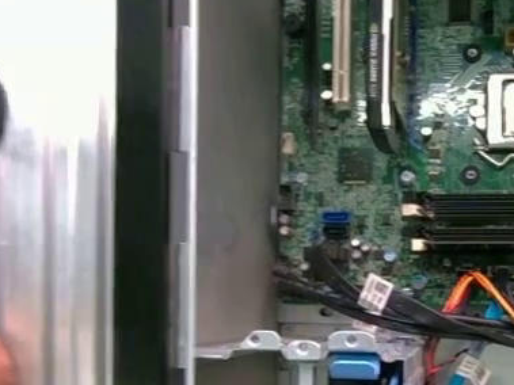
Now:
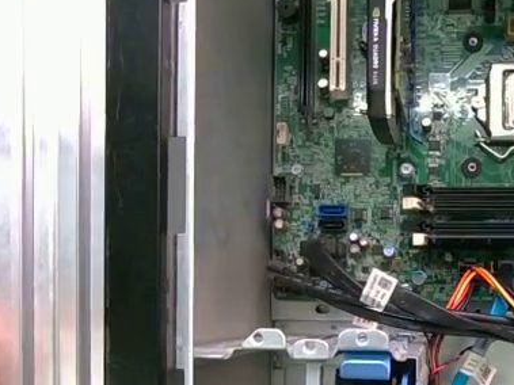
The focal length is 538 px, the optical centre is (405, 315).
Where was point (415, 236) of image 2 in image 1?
[414, 242]
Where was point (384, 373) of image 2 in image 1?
[371, 373]
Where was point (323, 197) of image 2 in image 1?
[327, 204]
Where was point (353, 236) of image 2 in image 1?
[355, 242]
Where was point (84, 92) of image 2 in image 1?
[103, 105]
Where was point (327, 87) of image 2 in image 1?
[331, 98]
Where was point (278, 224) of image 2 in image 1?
[283, 230]
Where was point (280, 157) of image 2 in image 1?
[286, 166]
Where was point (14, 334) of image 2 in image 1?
[36, 334]
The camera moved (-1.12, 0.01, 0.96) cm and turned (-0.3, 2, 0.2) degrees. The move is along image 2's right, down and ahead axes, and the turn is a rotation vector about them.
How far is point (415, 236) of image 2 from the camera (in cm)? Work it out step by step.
Match in image 1: (414, 242)
Lens distortion: small
Corrected for the turn = (414, 242) rotated by (0.3, -2, -0.2) degrees = (395, 239)
Shift in x = 395 − 415 = -20 px
Pixels from centre = 395 − 405 = -10 px
Depth = (focal length × move right − pixels from centre × move ahead) / shift = (538 × (-1.12) − (-10) × 0.96) / (-20) = (-602.56 − (-9.6)) / (-20) = -592.96 / (-20) = 29.6 cm
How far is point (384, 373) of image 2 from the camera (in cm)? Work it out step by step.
Match in image 1: (371, 373)
Lens distortion: small
Corrected for the turn = (371, 373) rotated by (0.3, -2, -0.2) degrees = (352, 370)
Shift in x = 352 − 384 = -32 px
Pixels from centre = 352 − 405 = -53 px
Depth = (focal length × move right − pixels from centre × move ahead) / shift = (538 × (-1.12) − (-53) × 0.96) / (-32) = (-602.56 − (-50.88)) / (-32) = -551.68 / (-32) = 17.2 cm
